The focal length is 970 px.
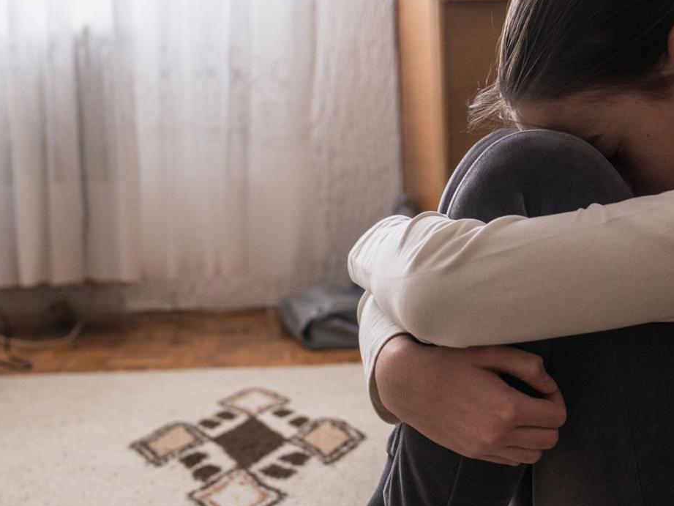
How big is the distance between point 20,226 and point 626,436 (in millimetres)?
2203

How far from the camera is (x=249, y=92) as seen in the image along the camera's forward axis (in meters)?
2.68

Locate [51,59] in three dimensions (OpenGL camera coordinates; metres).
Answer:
(-0.77, 0.52, -2.59)

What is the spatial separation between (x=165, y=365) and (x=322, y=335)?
39 cm

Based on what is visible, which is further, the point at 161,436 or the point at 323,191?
the point at 323,191

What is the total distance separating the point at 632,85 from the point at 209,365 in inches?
64.5

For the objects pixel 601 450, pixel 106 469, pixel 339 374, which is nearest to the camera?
pixel 601 450

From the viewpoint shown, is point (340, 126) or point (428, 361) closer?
point (428, 361)

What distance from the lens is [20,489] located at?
4.73ft

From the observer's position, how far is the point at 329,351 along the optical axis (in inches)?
92.8

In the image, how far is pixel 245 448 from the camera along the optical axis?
1.61 meters

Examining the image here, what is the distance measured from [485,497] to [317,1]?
2.23 metres

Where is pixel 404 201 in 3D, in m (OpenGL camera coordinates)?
(0.18, 0.14, -2.57)

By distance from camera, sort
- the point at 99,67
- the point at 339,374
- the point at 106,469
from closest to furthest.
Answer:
the point at 106,469, the point at 339,374, the point at 99,67

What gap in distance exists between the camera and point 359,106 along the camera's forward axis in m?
2.83

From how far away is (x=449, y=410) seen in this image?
0.70m

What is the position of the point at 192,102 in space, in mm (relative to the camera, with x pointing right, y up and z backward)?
(-403, 418, -2677)

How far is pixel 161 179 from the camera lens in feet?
8.93

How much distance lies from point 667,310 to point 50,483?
43.0 inches

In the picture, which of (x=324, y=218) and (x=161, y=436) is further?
(x=324, y=218)

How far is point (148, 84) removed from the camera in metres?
2.68

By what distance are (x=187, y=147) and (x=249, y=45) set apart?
0.33m

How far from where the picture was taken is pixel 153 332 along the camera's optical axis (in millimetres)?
2654
